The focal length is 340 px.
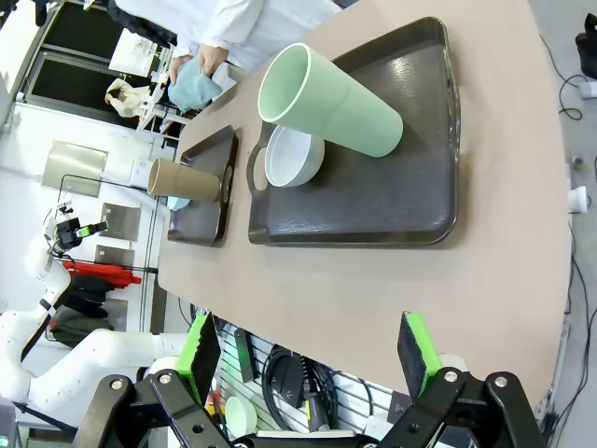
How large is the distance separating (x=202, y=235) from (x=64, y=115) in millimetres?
3952

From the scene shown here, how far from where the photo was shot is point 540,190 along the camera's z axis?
9.94 inches

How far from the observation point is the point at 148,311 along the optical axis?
160.22 inches

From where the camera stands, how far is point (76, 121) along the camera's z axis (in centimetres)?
340.7

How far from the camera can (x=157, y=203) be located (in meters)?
4.147

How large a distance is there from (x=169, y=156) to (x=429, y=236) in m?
4.494

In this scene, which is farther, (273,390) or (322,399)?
(273,390)

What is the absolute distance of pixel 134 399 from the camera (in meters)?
0.088

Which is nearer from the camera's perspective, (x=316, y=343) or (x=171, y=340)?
(x=316, y=343)

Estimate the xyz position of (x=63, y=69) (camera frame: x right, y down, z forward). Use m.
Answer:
(-3.036, -2.058, 3.174)

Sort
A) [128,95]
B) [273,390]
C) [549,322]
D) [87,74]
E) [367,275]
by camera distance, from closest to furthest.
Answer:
[549,322]
[367,275]
[273,390]
[128,95]
[87,74]

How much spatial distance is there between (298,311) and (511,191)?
340 mm

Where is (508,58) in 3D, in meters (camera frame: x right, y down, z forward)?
(0.221, -0.186, 0.281)

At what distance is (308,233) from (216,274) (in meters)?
0.322

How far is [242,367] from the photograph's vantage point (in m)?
0.850

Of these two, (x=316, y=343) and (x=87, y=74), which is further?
(x=87, y=74)

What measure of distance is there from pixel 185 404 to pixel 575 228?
3.758ft

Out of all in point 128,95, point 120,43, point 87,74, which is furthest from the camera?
point 87,74

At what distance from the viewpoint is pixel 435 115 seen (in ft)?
1.155

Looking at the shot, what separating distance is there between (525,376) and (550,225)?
136 millimetres

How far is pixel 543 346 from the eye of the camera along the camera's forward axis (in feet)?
0.753

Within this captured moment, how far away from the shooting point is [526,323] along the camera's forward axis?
24.7cm

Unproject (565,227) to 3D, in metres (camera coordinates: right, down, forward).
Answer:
(0.228, -0.004, 0.230)
